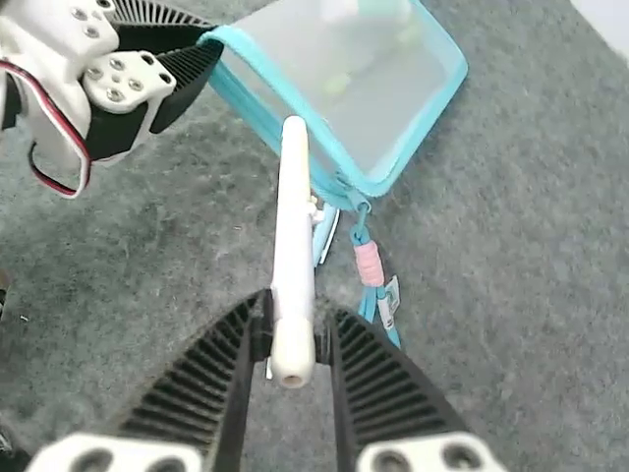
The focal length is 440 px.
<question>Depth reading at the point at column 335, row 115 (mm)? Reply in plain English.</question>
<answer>Somewhere near 276 mm.</answer>
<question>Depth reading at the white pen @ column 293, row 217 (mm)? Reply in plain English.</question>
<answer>Somewhere near 156 mm.</answer>
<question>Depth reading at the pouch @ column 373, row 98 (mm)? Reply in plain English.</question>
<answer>Somewhere near 309 mm.</answer>
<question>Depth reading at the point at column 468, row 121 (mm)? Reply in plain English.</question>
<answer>Somewhere near 381 mm.</answer>
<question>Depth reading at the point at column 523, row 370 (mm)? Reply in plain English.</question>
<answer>Somewhere near 337 mm.</answer>
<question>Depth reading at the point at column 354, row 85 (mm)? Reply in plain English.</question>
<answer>Somewhere near 303 mm.</answer>
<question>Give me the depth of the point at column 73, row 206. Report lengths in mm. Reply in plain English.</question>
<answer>Estimated at 305 mm.</answer>
